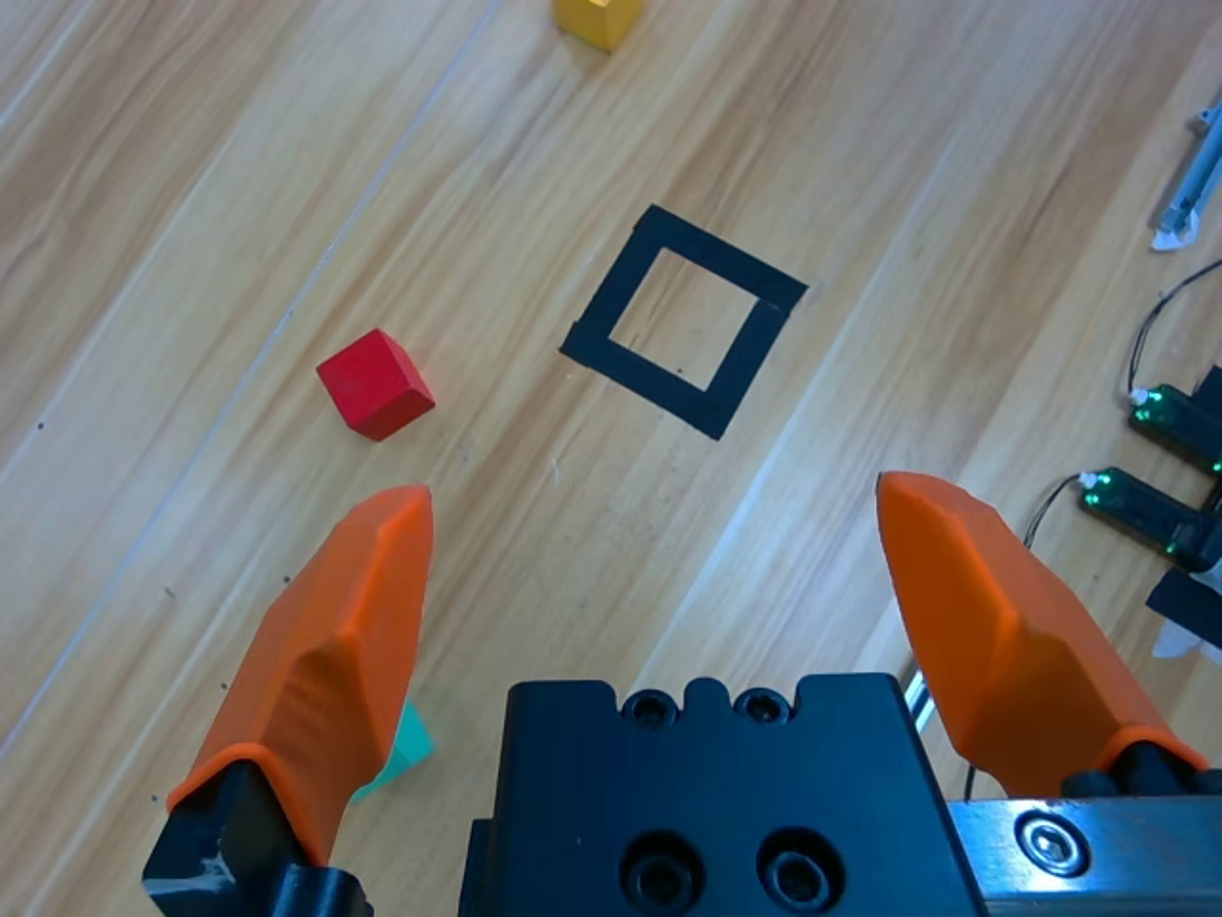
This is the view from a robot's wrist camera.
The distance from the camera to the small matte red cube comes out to 38.8 cm.
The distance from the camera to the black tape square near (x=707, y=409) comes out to 41.3 cm.
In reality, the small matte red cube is 4.4 cm wide.
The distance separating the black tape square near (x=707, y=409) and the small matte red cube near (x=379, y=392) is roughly 17.5 cm.
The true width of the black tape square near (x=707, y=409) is 10.0 cm.
